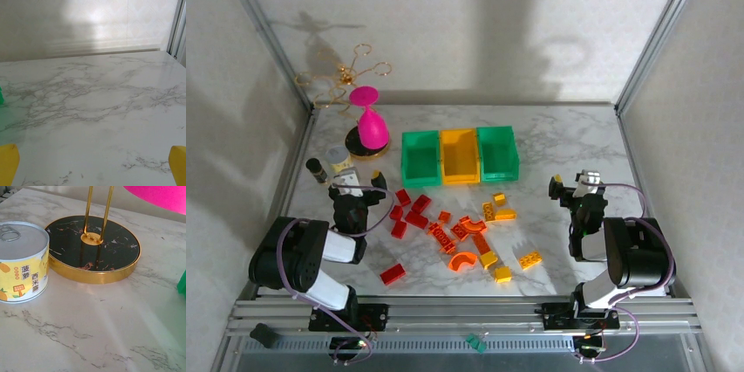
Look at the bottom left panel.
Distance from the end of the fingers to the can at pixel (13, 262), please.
12.6 centimeters.

